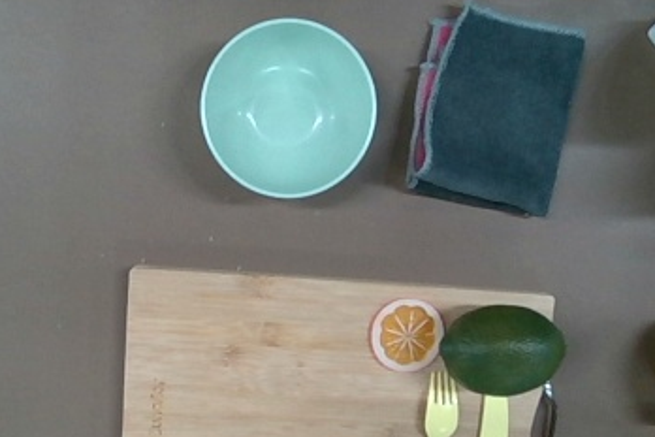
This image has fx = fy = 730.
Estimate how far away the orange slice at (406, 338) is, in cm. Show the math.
Real size ≈ 5.8 cm
Opposite edges: (406, 298), (406, 372)
Size in the image = 372 - 298 = 74 px
Distance = focal length · real size / size in the image = 730 · 5.8 / 74 = 57.2 cm
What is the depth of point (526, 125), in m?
0.54
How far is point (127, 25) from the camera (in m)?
0.54
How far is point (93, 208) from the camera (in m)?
0.56
